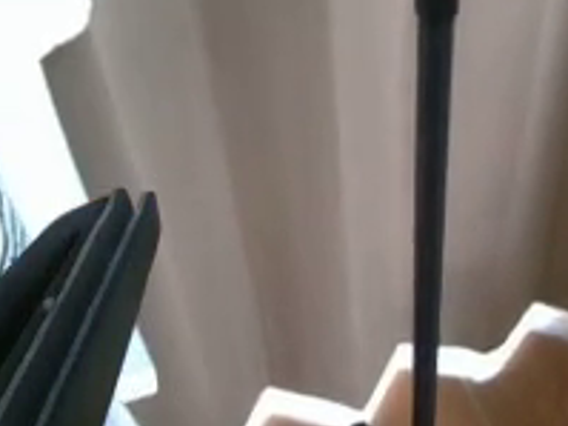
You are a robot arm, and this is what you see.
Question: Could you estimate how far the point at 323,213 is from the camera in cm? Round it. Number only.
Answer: 99

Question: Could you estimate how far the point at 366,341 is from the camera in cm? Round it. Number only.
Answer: 115

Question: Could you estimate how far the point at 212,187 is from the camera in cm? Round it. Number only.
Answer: 97

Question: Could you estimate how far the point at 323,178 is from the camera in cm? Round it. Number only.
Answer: 95

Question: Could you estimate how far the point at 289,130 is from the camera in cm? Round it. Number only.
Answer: 93

